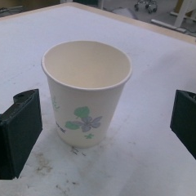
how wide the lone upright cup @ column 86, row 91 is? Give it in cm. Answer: It's about 5.8 cm across.
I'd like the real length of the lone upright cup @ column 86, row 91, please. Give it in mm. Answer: It measures roughly 92 mm.
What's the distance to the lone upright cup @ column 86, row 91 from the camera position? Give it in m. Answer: It's roughly 0.114 m from the lens.
